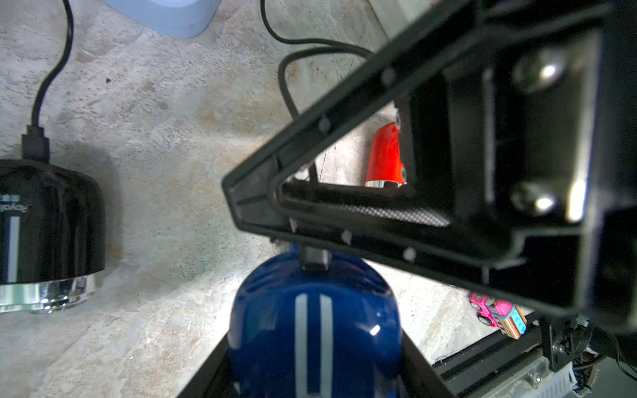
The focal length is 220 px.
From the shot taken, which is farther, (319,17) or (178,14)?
(319,17)

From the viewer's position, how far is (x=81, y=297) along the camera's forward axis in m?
0.114

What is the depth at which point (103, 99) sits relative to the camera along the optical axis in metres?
0.138

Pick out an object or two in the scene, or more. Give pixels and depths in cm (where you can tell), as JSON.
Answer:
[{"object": "blue electric shaver", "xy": [314, 327], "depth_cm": 6.6}, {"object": "black plug", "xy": [314, 258]}]

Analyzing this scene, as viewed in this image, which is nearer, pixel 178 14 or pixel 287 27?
pixel 178 14

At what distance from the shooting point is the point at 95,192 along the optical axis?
0.123m

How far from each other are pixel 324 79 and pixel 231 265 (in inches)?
6.40

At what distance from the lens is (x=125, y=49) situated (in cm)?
14.3

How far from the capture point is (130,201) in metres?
0.142

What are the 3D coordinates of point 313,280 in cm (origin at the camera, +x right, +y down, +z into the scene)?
(0.0, 2.2, 6.8)

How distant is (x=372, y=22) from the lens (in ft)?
0.701

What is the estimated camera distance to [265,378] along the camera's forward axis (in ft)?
0.219

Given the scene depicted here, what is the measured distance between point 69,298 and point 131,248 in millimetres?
37

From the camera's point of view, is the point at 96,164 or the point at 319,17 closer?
the point at 96,164

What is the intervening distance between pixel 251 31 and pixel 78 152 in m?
0.139

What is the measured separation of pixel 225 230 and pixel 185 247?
2.8cm

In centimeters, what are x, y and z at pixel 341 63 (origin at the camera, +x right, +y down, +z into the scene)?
(2.5, -11.8, 20.1)

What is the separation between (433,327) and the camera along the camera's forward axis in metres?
0.234
